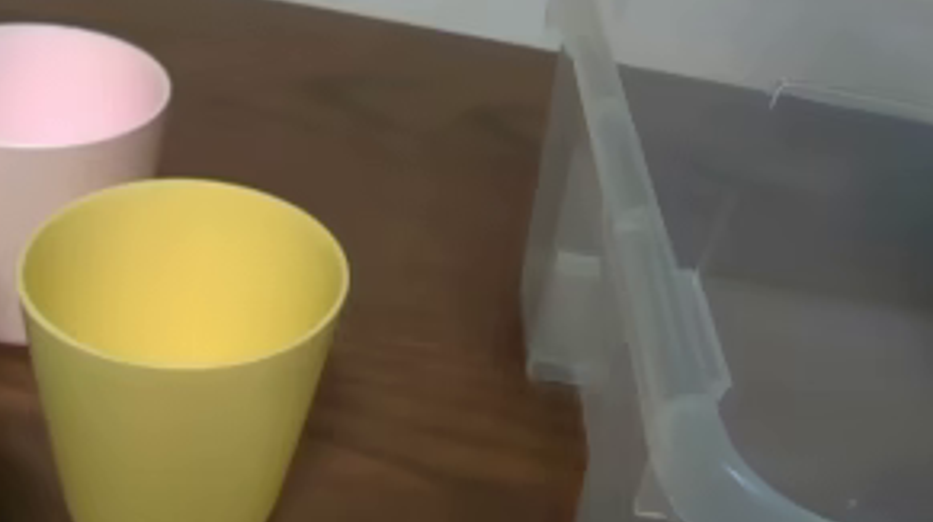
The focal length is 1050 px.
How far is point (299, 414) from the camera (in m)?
0.269
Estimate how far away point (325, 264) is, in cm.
26.9
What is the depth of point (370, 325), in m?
0.380
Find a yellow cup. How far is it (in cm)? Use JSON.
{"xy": [184, 277], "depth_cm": 29.2}
